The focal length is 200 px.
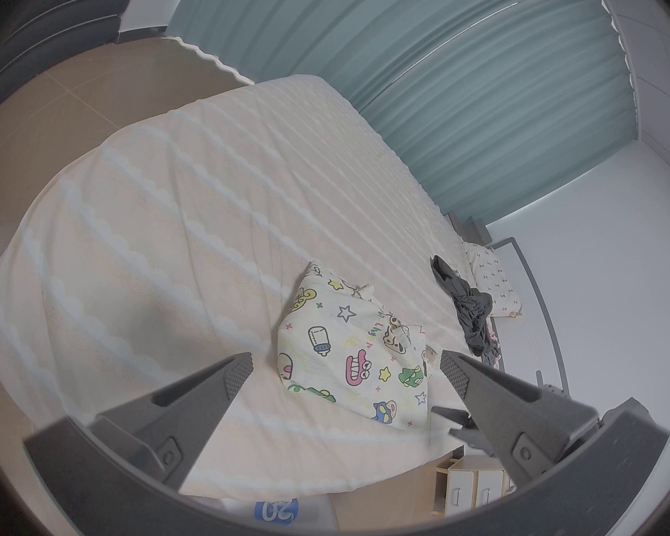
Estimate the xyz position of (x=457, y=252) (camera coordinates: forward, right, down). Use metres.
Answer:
(1.213, 0.822, -0.096)

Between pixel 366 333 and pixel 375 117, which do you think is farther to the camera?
pixel 375 117

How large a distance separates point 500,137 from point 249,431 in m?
1.994

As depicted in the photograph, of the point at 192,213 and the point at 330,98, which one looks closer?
the point at 192,213

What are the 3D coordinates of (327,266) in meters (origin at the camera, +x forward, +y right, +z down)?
(0.345, -0.013, -0.002)

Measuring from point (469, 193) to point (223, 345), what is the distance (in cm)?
206.5

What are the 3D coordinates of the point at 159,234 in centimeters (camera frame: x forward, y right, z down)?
(17.6, -19.1, -3.4)

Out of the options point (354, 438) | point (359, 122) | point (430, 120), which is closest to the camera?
point (354, 438)

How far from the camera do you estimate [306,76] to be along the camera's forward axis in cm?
72.4

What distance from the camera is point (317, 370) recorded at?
203 mm

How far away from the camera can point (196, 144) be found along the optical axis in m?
0.243

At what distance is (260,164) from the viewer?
1.063ft

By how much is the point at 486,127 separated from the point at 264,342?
1827 millimetres

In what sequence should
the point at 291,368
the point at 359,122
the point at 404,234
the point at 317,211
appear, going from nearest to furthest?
the point at 291,368 → the point at 317,211 → the point at 404,234 → the point at 359,122

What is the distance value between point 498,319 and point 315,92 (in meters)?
1.928

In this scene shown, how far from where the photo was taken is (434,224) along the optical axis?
1.063m

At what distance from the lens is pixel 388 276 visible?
472 millimetres

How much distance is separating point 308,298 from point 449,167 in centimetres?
171.6

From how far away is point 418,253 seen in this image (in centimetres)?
68.2

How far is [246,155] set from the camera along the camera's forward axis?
0.309m

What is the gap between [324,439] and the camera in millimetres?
211

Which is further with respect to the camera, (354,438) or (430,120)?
(430,120)

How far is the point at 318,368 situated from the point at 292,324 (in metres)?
0.057
